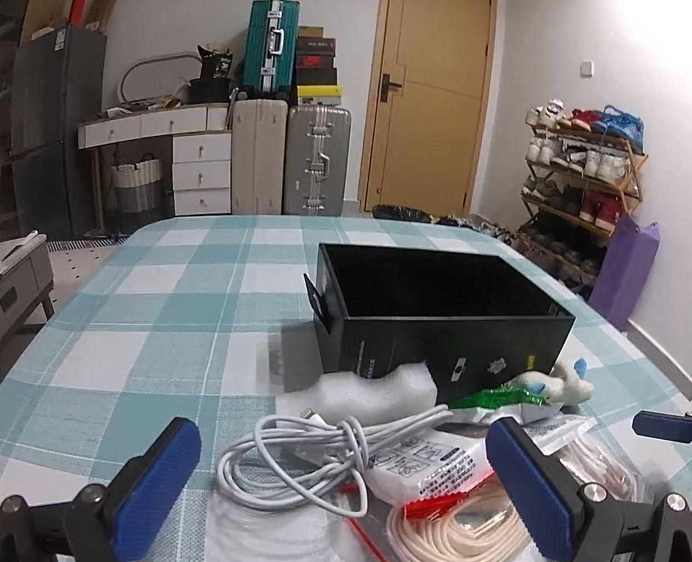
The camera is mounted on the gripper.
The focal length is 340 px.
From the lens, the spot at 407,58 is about 2034 mm away.
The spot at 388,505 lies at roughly 148 mm from the camera.
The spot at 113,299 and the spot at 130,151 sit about 2018 mm from each other.
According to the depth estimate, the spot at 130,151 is 1746 mm from the camera.
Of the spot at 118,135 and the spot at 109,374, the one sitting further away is the spot at 118,135.
